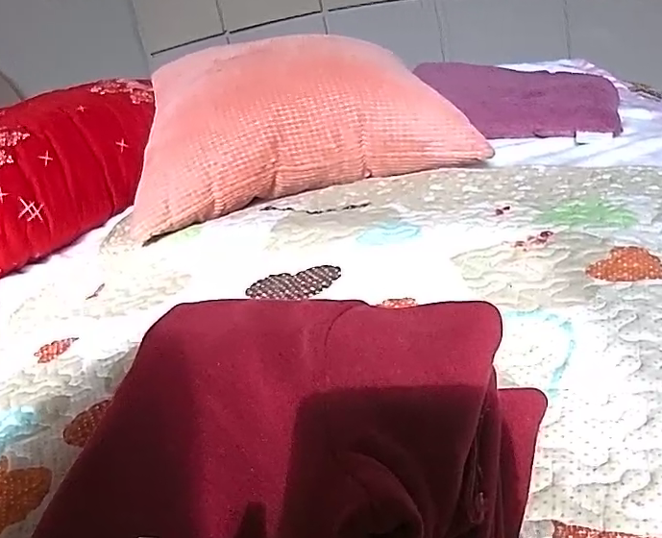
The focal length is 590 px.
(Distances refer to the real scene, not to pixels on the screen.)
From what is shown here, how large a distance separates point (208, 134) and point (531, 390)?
482 millimetres

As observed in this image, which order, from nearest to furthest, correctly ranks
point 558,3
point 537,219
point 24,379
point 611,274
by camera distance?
point 611,274 → point 24,379 → point 537,219 → point 558,3

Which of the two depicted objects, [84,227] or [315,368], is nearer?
[315,368]

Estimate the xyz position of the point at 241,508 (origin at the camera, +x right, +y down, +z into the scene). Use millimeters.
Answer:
(-32, 83, 195)

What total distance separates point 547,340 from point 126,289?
1.327 ft

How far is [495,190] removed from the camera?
1.978 feet

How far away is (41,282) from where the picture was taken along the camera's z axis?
2.146 feet

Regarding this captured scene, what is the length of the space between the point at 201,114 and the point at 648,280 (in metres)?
0.50

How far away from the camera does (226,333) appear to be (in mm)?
283

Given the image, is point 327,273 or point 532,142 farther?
point 532,142

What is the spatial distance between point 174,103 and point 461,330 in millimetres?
589

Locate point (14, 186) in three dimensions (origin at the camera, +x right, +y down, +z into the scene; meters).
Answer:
(-0.405, -0.125, 0.693)

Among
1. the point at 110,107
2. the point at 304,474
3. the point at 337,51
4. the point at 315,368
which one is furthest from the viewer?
the point at 110,107

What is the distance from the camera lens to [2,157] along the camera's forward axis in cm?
70.5

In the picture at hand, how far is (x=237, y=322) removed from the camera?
0.955ft

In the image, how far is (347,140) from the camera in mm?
656

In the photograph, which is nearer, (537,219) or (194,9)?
(537,219)

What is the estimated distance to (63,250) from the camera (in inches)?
31.08

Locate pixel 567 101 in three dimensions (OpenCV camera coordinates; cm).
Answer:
(34.9, -26.7, 82.6)

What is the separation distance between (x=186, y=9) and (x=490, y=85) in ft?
5.94

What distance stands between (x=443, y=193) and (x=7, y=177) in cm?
54.1

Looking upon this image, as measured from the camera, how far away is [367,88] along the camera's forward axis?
0.66 m

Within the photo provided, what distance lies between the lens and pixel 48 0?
6.347ft
